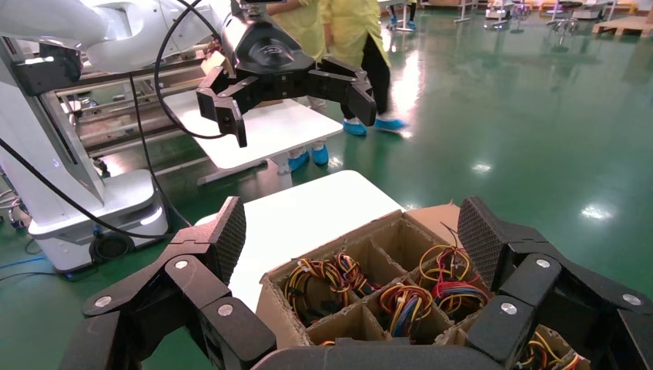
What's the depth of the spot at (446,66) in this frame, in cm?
409.2
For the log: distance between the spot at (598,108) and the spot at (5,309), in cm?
411.6
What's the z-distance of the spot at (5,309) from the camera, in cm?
140.7
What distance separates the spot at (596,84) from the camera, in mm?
3300
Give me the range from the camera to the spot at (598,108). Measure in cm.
284.3
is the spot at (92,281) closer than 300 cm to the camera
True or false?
true
